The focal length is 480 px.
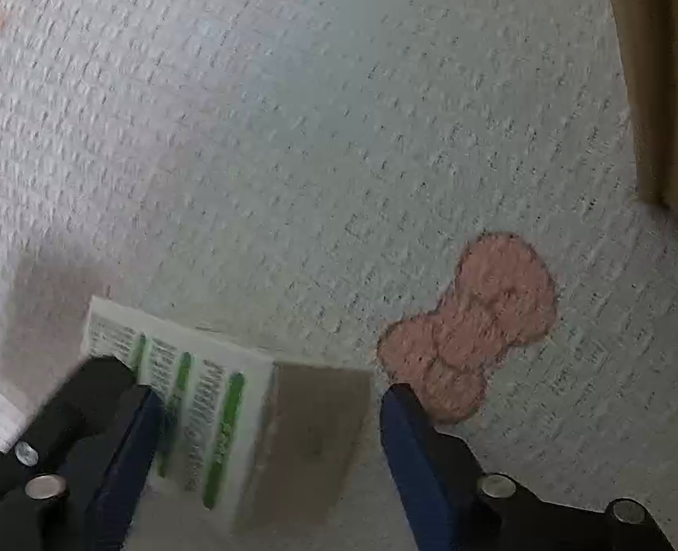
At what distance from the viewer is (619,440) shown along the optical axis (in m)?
0.102

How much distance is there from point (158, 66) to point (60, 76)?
47 millimetres

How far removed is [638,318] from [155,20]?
20.0cm

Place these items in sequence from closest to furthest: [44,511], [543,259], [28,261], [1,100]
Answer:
[44,511]
[543,259]
[1,100]
[28,261]

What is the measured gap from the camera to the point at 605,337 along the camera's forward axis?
0.361ft

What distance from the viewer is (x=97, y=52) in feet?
0.549

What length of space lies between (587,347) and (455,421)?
42 mm

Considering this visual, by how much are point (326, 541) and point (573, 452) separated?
83mm

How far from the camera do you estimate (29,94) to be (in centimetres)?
15.7

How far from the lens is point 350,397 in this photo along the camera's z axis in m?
0.133

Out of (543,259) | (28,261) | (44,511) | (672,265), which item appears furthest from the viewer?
(28,261)

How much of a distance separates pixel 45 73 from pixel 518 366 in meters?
0.210

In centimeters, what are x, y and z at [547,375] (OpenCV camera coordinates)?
(5.6, 2.6, 11.7)

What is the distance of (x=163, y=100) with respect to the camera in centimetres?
16.9

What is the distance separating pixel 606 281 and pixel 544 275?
0.059 ft

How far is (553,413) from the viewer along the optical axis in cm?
11.4

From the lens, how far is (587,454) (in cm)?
10.6

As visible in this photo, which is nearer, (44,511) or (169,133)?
(44,511)

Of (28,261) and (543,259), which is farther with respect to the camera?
(28,261)

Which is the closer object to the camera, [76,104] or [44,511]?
[44,511]

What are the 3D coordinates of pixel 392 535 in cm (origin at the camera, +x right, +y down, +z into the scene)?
(1.9, 7.9, 12.9)

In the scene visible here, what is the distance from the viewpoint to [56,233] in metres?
0.180

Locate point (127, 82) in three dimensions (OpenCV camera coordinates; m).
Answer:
(-0.085, -0.080, 0.170)
